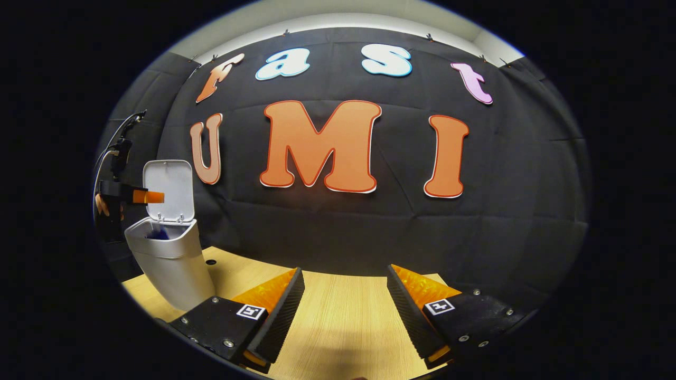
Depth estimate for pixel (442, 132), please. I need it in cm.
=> approximately 41.9 centimeters
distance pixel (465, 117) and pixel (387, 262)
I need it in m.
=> approximately 0.645 meters
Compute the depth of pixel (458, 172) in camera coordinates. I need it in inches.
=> approximately 17.1 inches
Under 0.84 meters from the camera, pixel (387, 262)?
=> yes
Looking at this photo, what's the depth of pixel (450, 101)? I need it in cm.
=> approximately 40.0 centimeters
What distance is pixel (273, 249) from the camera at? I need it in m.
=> approximately 0.571 meters
